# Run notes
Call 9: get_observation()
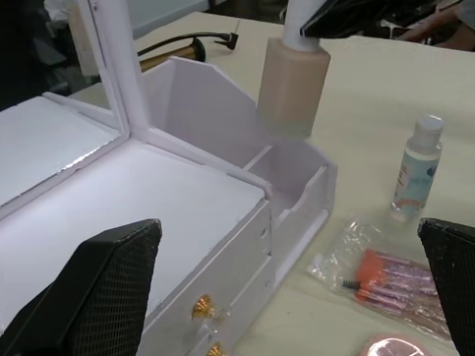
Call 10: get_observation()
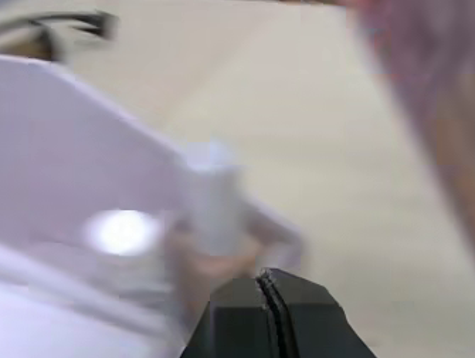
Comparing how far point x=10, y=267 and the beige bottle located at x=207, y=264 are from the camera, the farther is the beige bottle located at x=207, y=264.
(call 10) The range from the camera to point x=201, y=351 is 7.0 cm.
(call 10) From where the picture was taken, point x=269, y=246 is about 27.0 cm away.
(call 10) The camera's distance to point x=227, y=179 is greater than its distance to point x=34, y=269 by 6.3 cm.
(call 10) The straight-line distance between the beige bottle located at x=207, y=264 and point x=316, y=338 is 17.3 cm.
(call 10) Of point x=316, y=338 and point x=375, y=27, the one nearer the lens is point x=316, y=338.
